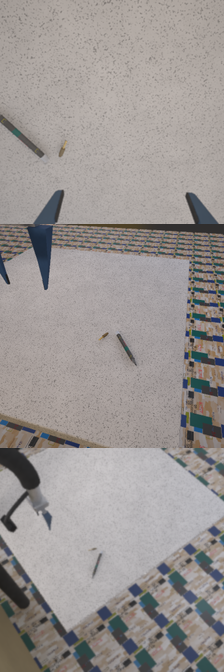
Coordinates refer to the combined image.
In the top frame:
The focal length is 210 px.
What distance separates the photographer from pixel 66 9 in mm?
273

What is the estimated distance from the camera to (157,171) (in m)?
0.41

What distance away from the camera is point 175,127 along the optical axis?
361mm

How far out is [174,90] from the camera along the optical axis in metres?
0.33

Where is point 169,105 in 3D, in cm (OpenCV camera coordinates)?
(9.5, -1.1, 34.1)

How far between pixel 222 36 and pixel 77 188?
377 mm

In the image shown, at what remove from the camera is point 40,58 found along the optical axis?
0.30 m

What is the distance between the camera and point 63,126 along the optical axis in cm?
36.0

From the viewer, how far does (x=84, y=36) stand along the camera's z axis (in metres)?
0.29

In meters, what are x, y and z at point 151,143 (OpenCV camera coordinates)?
(0.072, 0.058, 0.378)

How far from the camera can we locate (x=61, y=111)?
0.34 meters

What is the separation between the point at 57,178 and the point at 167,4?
362mm

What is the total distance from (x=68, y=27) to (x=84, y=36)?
25 millimetres

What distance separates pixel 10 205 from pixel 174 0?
0.50 meters

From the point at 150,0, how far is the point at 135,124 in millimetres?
190

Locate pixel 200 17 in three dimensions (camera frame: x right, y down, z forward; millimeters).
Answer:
(119, -128, 279)

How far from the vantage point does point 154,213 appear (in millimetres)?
471

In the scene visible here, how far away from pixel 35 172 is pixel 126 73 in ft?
0.88

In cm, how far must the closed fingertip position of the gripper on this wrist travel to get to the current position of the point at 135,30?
22.9

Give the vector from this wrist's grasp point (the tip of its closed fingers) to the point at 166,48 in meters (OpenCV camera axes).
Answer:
(0.070, -0.141, 0.171)
